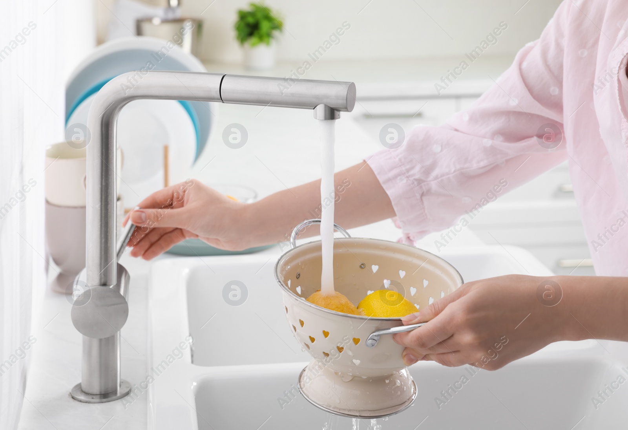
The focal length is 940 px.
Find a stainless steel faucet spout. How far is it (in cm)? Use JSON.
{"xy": [106, 193], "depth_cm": 90.7}
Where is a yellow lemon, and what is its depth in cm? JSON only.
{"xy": [333, 302], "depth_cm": 90.6}
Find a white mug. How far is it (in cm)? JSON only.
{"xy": [68, 174], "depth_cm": 122.7}
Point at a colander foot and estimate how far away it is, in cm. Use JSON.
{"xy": [356, 392], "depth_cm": 88.4}
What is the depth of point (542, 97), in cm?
117.4
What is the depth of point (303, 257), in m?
0.934
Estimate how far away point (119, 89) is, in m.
0.869
